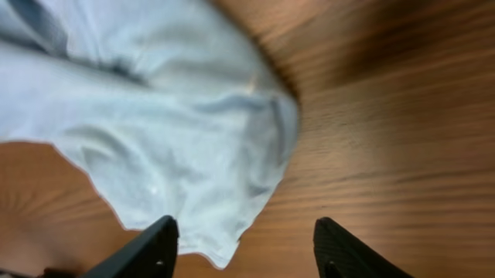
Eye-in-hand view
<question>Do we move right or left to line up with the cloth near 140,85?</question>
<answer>Left</answer>
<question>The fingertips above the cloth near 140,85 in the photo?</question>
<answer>No</answer>
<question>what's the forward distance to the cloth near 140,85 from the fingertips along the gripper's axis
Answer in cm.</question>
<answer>About 8 centimeters</answer>
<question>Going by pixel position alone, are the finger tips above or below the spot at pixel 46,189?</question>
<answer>Below</answer>
